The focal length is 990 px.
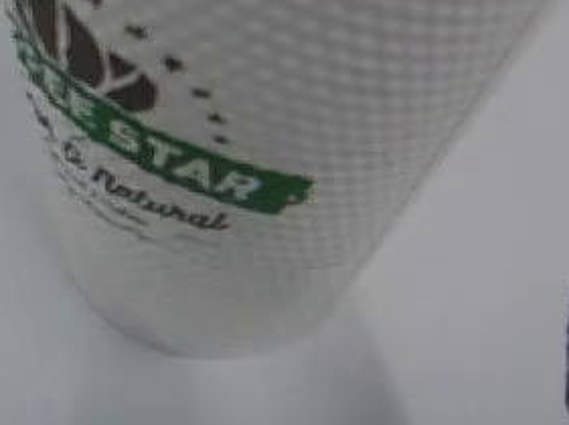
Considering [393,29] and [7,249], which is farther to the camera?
[7,249]

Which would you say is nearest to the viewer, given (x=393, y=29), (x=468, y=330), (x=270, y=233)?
(x=393, y=29)

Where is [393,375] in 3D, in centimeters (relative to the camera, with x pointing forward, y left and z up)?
(17.8, -1.9, -2.8)

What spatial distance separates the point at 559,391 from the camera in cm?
18.2

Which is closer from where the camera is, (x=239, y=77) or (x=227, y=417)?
(x=239, y=77)

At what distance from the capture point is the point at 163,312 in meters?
0.160

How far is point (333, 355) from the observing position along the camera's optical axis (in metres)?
0.178

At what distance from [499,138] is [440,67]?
0.112 metres

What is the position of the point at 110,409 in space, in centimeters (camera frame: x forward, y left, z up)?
(16.5, 2.8, -3.1)

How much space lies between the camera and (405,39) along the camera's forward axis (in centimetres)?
9.7

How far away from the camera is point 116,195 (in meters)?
0.133

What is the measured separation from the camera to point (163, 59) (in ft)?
0.336

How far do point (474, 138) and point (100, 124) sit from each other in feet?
0.367

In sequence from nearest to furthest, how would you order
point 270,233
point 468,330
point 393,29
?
1. point 393,29
2. point 270,233
3. point 468,330

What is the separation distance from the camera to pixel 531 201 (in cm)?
20.5

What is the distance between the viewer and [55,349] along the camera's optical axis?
0.169 metres

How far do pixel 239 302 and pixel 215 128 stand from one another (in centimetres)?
4.8

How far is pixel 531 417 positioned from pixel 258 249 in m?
0.067

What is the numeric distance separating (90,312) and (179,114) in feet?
0.239

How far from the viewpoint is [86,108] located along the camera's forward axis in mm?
119

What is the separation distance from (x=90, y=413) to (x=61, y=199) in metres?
0.036

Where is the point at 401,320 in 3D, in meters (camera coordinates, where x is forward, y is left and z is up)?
(0.184, -0.021, -0.019)

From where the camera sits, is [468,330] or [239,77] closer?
[239,77]
